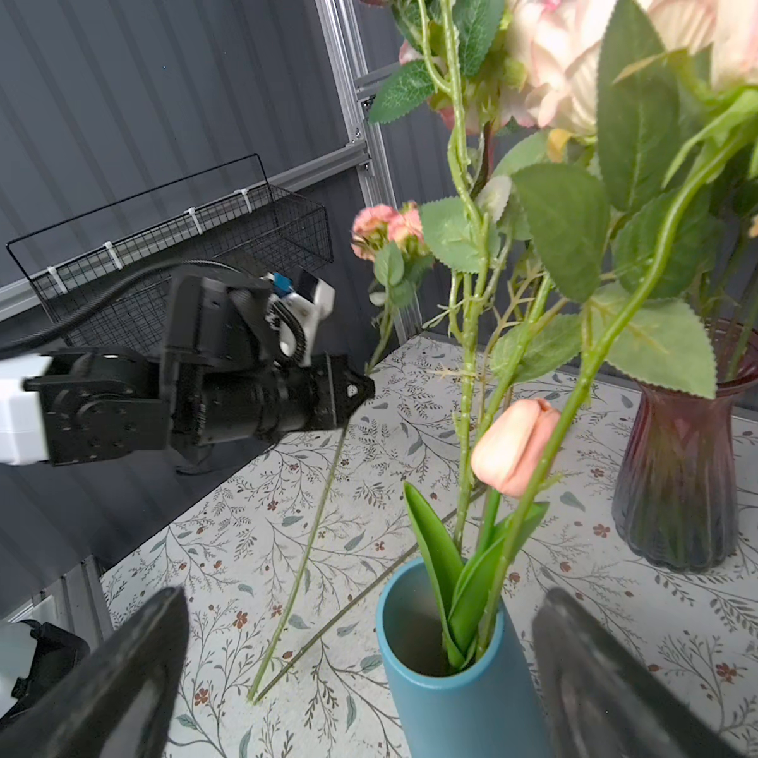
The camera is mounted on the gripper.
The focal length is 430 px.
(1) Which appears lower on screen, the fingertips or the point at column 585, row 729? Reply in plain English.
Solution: The point at column 585, row 729 is lower in the image.
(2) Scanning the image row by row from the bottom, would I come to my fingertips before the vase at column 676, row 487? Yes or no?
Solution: Yes.
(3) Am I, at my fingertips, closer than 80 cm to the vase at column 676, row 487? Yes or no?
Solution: Yes.
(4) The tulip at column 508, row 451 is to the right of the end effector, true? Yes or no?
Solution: Yes.
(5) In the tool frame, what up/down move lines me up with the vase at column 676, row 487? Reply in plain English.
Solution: The TCP, moving up or down in the gripper's own frame to center on the vase at column 676, row 487, needs to go 15.7 cm down.
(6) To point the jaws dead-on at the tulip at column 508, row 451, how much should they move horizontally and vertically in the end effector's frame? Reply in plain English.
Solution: You'd move 6.5 cm to the right and 3.0 cm down.
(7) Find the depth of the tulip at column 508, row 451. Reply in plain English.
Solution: About 19.6 cm.
